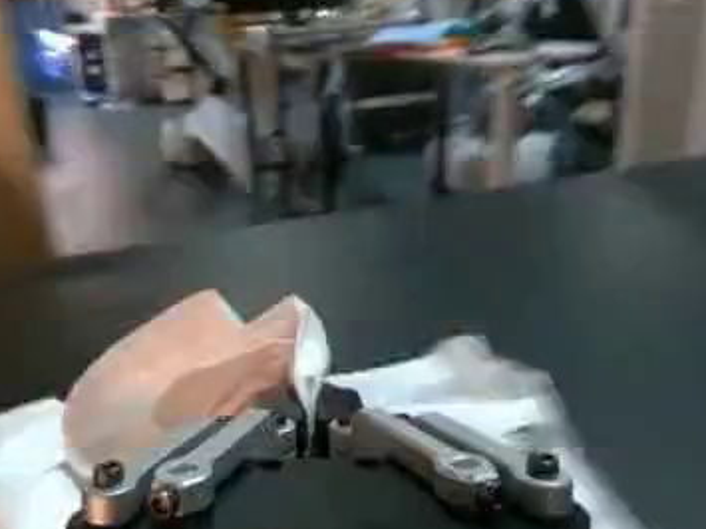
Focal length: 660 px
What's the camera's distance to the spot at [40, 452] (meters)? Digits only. 0.344
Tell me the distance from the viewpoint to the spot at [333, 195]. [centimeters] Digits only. 251.9
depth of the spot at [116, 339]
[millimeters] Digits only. 468
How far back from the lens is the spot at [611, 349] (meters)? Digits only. 0.446
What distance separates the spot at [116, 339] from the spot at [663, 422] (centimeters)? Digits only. 35.3
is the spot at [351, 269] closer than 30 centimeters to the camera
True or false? false
